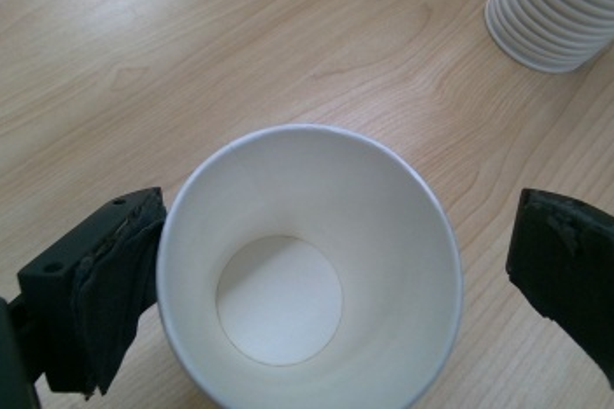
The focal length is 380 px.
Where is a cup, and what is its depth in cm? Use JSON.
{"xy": [310, 266], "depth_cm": 16.4}
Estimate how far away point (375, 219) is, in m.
0.120
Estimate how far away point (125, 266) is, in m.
0.073
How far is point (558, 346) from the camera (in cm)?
16.9
